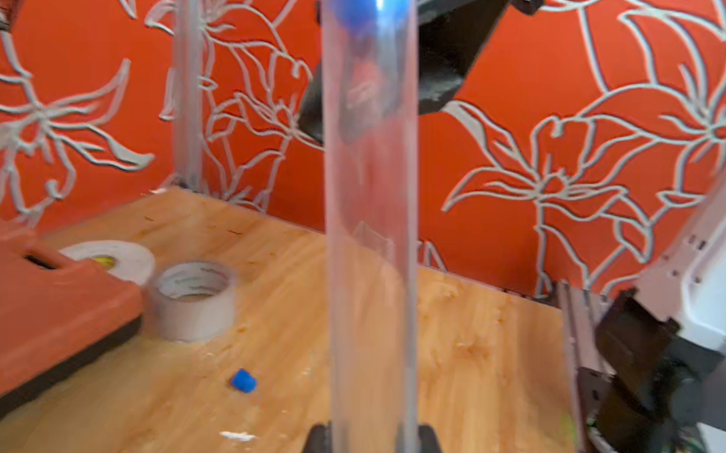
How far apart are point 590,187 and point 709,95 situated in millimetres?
191

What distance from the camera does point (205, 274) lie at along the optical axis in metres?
0.526

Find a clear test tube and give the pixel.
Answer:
[369,235]

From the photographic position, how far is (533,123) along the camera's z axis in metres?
0.657

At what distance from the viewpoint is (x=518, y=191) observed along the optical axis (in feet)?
2.290

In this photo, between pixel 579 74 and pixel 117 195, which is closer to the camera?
pixel 579 74

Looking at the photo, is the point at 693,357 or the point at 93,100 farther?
the point at 93,100

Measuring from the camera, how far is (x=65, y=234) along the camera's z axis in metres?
0.636

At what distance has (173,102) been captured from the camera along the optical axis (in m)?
0.826

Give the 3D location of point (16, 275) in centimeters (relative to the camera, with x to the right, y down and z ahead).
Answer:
(-34.0, 4.4, 44.2)

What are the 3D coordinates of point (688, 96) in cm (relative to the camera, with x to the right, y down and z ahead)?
(45.9, -17.2, 57.7)

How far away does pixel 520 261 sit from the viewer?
0.736 metres

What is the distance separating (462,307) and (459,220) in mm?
187

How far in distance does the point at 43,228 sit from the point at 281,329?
0.418 m

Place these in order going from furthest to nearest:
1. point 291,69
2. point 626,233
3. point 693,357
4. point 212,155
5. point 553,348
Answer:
point 212,155 > point 291,69 > point 626,233 > point 553,348 > point 693,357

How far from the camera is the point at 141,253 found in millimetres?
603

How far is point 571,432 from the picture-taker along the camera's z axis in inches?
17.13

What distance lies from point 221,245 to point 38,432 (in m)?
0.330
